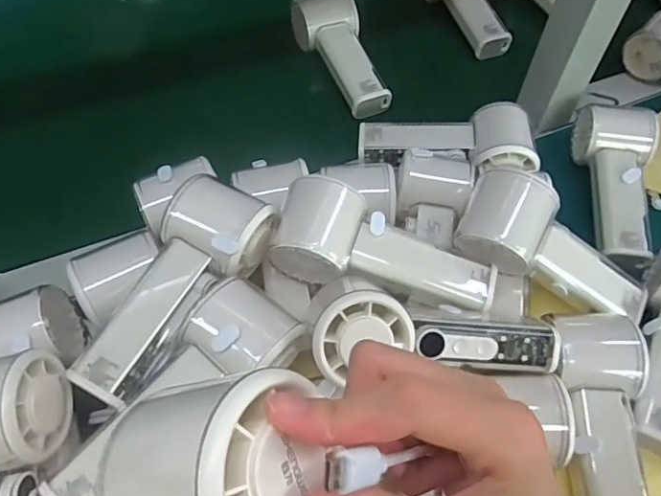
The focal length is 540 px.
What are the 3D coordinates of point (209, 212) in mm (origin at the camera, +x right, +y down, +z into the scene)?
(-78, -24, 357)

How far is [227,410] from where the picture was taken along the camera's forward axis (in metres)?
0.156

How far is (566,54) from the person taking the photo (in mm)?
440

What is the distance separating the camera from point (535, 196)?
357 mm

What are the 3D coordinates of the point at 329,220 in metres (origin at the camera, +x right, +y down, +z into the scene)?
(-0.001, -0.018, 0.348)

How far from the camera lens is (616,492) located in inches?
12.62

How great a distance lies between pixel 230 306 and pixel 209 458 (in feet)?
0.575

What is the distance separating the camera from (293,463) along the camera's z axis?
0.164 meters

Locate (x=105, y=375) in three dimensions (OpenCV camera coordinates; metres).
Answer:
(-0.125, 0.071, 0.315)

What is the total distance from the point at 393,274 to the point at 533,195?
108 millimetres

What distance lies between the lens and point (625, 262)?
16.73 inches

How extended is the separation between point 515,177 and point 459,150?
0.108m

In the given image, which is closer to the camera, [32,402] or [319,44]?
[32,402]

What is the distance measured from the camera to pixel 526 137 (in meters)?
0.456

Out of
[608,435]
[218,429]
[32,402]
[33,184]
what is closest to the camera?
[218,429]

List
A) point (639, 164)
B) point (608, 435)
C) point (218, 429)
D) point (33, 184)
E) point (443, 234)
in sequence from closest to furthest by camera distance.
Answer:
point (218, 429) → point (608, 435) → point (443, 234) → point (639, 164) → point (33, 184)

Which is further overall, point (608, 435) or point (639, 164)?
point (639, 164)

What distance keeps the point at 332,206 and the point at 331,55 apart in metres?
0.241

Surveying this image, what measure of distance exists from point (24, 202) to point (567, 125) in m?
0.644

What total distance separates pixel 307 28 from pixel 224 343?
0.364m

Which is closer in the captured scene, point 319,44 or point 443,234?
point 443,234

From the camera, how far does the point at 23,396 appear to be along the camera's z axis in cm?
28.6

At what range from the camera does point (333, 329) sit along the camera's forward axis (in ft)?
1.013
